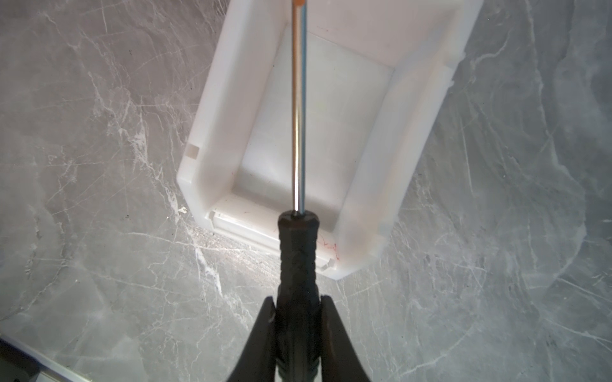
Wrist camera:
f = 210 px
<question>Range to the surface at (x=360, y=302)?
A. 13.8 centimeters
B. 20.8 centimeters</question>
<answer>B</answer>
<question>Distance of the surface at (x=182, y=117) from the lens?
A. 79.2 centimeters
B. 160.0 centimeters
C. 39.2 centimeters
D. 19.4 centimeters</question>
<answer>D</answer>
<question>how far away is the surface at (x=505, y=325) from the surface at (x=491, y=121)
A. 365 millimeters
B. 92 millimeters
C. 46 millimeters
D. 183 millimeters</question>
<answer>D</answer>
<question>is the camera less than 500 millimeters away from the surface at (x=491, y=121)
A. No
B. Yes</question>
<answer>B</answer>
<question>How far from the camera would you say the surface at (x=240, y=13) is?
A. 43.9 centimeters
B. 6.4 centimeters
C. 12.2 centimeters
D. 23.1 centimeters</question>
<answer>C</answer>
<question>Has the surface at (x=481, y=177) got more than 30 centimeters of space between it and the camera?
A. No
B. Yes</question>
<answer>A</answer>
